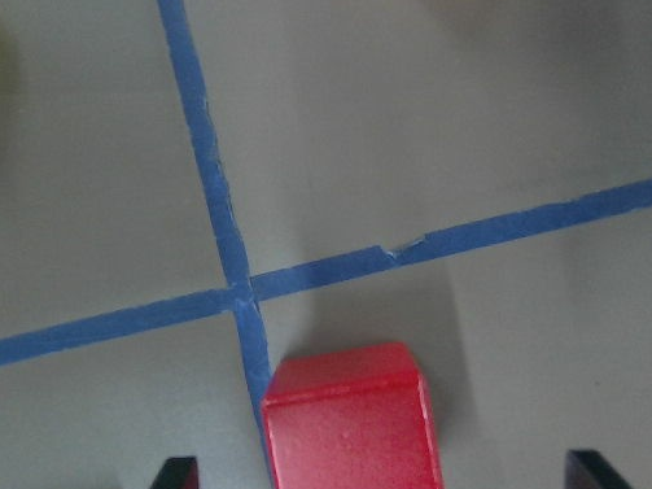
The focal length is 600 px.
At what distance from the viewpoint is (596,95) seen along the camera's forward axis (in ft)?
0.71

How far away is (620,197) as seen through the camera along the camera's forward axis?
21.7cm

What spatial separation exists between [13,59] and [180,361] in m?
0.13

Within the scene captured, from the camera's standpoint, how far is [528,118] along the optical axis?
8.57 inches

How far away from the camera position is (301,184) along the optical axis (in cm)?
22.2

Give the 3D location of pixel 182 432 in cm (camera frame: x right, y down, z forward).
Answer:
(-5.4, 7.1, 22.8)

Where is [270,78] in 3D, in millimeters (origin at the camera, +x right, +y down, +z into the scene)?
(-20, -61, 221)

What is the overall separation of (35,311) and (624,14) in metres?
0.24

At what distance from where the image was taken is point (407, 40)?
219 mm

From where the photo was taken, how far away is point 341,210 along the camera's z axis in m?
0.22

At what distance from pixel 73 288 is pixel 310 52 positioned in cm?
12.5

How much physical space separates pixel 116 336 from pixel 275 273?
6.5 cm

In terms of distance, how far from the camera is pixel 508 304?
221 mm

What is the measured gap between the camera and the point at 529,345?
0.22 m

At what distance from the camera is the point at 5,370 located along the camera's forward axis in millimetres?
230

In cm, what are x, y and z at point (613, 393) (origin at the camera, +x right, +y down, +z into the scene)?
(10.6, 5.5, 22.0)

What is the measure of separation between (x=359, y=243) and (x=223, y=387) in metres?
0.07

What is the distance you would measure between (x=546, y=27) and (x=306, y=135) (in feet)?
0.31
